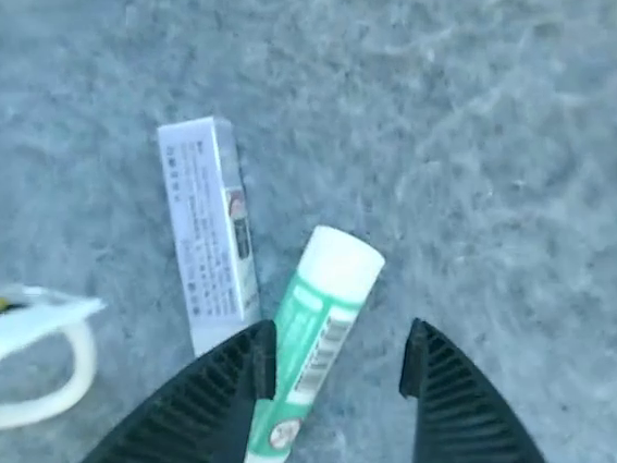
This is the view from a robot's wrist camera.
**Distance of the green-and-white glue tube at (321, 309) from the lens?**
~122 millimetres

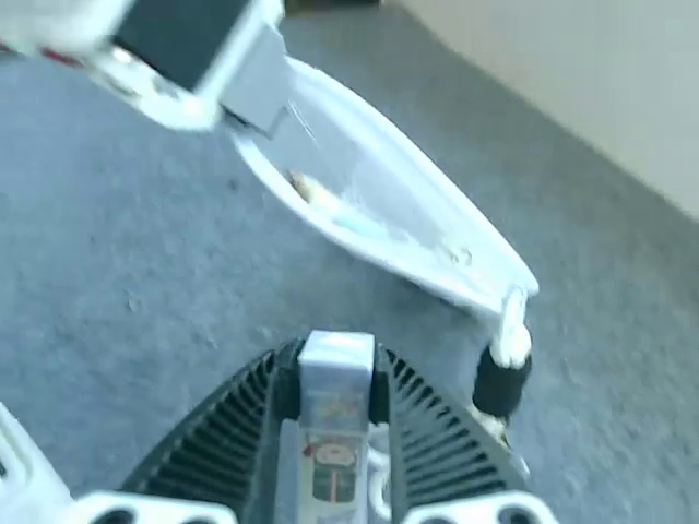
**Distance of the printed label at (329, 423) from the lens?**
~120 millimetres

